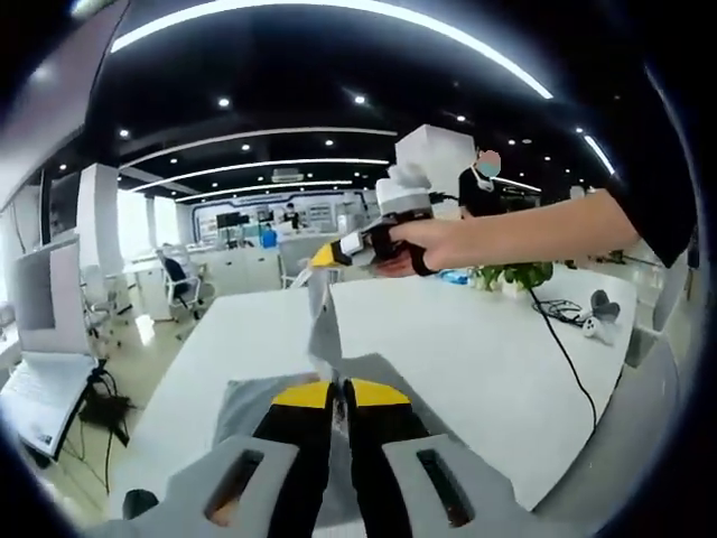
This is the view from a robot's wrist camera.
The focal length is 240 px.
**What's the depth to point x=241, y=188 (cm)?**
555 cm

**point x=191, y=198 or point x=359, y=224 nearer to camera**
Point x=359, y=224

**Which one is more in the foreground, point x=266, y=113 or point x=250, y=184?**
Point x=266, y=113

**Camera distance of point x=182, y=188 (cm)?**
515 cm

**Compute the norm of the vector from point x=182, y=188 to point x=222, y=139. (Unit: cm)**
317 cm

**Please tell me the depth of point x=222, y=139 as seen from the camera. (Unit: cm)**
322 cm

